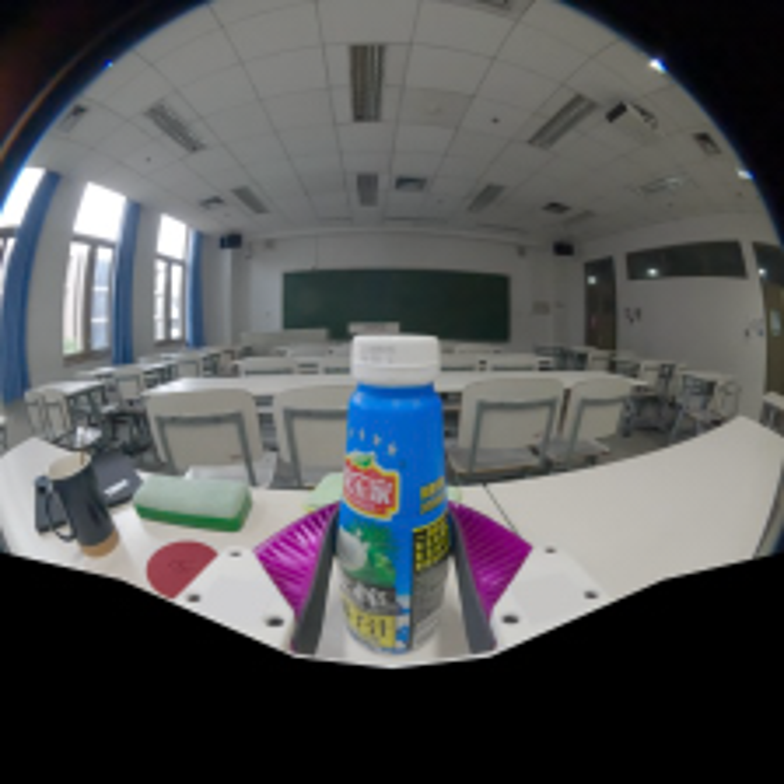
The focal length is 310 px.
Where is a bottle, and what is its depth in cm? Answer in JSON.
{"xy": [393, 523], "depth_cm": 11.1}
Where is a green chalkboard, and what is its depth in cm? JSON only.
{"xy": [449, 306], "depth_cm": 573.5}
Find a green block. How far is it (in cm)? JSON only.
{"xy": [218, 505], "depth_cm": 28.8}
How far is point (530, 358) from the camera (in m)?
2.167
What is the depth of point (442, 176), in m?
3.149
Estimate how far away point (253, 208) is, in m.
3.727
